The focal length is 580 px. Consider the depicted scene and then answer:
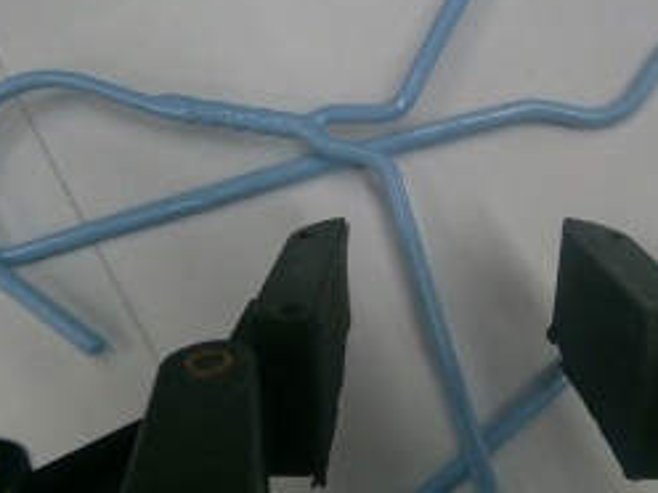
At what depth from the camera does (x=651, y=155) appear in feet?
0.401

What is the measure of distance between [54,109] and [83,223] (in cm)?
3.0

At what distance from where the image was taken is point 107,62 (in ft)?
0.476

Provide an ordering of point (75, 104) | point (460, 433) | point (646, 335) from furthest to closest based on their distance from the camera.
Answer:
point (75, 104) > point (460, 433) > point (646, 335)

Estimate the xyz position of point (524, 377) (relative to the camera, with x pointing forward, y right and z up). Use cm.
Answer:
(12.0, 4.2, -2.8)

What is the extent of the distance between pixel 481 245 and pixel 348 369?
4.0 cm

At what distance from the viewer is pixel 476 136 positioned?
0.424ft

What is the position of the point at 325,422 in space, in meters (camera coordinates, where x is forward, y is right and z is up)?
(0.078, 0.000, -0.024)

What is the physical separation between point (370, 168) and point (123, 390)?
0.073 metres

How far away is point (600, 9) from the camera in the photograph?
0.128 meters

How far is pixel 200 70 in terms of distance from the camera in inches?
5.56

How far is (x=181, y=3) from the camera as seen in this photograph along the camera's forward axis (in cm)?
14.4

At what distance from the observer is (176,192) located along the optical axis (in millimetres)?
138

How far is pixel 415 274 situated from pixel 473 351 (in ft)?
0.069

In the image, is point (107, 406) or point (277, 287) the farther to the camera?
point (107, 406)

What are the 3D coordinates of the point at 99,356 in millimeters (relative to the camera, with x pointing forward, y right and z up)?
(136, -50, -24)

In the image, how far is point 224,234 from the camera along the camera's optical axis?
0.442 ft

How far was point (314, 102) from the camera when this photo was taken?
136 mm

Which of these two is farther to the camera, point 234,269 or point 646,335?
point 234,269

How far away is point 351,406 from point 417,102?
70 millimetres

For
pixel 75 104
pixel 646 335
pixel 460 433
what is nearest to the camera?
pixel 646 335

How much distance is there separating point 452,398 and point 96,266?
0.279 feet

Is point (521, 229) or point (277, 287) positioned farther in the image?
point (521, 229)
